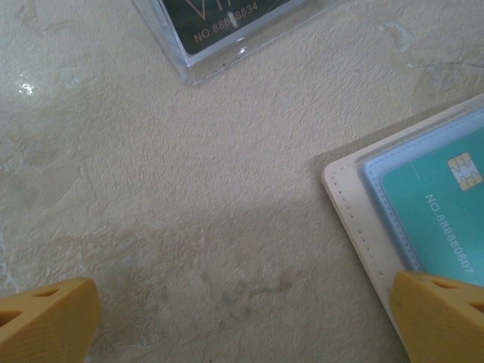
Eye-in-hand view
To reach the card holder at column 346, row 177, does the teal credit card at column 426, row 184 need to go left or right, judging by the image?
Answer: left
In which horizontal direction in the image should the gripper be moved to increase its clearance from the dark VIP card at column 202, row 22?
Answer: right
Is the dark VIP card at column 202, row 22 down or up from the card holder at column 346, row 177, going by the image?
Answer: up
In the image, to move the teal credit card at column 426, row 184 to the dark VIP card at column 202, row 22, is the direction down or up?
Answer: up
